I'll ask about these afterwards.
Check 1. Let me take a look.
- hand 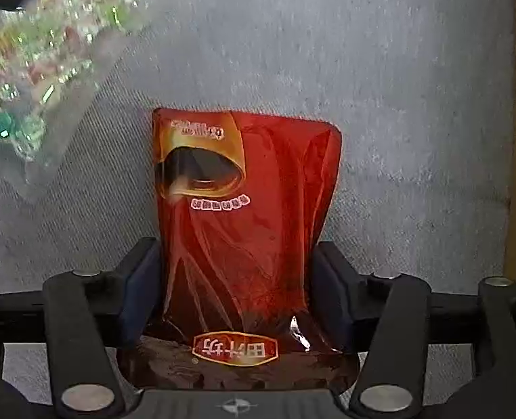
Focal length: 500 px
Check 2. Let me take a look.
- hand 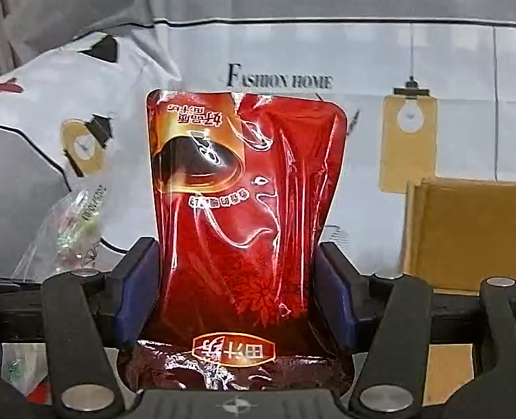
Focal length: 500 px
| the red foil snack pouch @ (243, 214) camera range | 14.2cm |
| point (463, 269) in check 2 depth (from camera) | 37.9cm |
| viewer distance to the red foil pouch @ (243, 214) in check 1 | 14.1cm |
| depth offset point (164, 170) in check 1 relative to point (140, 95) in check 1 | -5.6cm |
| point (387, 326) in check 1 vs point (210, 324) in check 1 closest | point (387, 326) in check 1 |
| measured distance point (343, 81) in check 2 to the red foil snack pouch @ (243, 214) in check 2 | 44.4cm |
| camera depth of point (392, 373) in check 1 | 6.7cm |
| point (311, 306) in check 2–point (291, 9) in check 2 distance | 50.4cm |
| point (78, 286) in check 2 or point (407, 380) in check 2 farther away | point (78, 286) in check 2 |
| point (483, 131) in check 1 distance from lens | 19.7cm |
